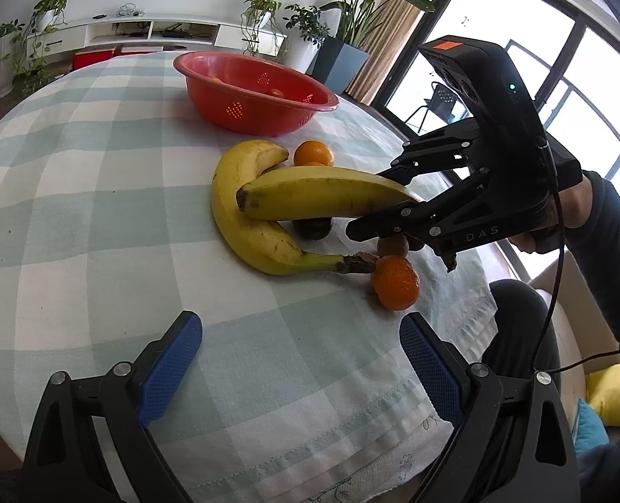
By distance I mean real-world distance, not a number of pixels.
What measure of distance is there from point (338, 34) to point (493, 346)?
247.6 cm

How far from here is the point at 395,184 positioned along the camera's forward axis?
17.4 centimetres

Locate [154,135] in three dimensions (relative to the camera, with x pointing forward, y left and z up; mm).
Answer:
(193, 143, 107)

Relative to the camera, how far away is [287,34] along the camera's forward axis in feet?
5.094

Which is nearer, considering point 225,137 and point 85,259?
point 85,259

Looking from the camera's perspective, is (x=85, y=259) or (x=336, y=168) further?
(x=336, y=168)

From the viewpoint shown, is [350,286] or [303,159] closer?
[350,286]

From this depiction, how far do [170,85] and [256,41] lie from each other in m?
1.745

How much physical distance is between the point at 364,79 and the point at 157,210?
2.742 metres

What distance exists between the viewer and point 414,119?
2.463 metres

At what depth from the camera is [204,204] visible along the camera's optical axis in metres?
0.172

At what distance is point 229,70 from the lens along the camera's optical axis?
0.282 m

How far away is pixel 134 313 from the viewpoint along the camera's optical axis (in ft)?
0.355

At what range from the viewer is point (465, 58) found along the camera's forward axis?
77 mm

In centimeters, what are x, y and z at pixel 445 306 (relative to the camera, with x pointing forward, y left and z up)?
(20.9, -12.2, -5.0)

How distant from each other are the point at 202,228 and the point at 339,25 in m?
2.477

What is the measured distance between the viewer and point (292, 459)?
0.093 meters

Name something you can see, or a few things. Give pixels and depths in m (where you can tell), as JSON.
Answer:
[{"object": "dark fruit", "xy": [312, 228], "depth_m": 0.181}, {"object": "kiwi", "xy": [392, 246], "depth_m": 0.193}, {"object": "white shelf", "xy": [139, 28]}, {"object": "yellow cushion", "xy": [612, 390]}]
